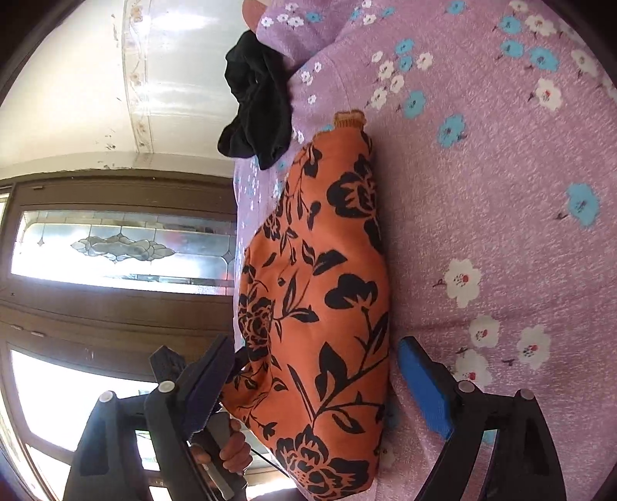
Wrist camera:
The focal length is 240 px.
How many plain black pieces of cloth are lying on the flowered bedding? There is one plain black piece of cloth.
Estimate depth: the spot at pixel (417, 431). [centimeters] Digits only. 11.5
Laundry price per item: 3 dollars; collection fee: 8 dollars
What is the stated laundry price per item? 3 dollars
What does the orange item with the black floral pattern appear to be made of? It appears to be made of fabric.
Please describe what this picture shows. A wide-angle view, turned on its side, shows an orange cloth with a black floral pattern and a black cloth on flowered purple bedding, with gripper fingers in the foreground and windows and a hand holding a dark device on the left.
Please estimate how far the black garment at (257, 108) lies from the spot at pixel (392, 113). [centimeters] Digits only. 32.4
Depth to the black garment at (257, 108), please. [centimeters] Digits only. 36.3
